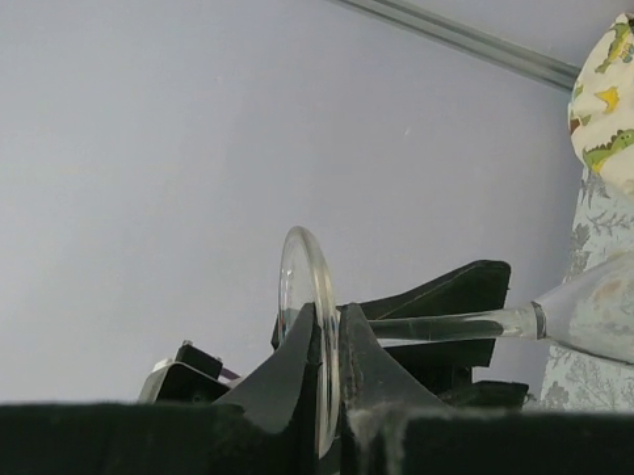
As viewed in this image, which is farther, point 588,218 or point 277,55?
point 277,55

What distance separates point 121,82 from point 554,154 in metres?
0.701

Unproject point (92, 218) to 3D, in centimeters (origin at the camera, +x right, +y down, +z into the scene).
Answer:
(-31.3, -2.6, 72.8)

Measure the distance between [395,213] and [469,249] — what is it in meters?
0.129

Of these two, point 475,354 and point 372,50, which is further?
point 372,50

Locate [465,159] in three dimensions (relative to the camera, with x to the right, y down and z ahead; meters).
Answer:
(0.240, -0.126, 0.827)

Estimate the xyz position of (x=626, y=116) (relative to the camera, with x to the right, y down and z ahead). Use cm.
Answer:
(38.6, -15.1, 62.6)

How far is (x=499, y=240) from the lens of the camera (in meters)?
0.803

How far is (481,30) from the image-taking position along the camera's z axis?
0.853 m

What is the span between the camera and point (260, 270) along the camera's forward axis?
74.2 cm

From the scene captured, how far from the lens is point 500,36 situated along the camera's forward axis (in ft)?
2.788

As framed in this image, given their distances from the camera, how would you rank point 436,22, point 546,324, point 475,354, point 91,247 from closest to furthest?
1. point 546,324
2. point 475,354
3. point 91,247
4. point 436,22

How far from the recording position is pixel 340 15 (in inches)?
33.70

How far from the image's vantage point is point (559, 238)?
32.19 inches

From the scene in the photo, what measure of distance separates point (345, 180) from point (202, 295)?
27.4 centimetres

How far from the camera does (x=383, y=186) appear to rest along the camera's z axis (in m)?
0.798

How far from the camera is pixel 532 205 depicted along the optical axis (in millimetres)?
825

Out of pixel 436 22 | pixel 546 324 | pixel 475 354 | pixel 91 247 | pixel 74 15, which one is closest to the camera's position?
pixel 546 324

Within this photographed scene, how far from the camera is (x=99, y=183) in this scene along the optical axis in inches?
29.15

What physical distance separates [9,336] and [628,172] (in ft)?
2.608

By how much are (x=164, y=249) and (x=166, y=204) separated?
0.067 meters

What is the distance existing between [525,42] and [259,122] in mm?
464

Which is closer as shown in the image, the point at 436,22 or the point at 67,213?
the point at 67,213
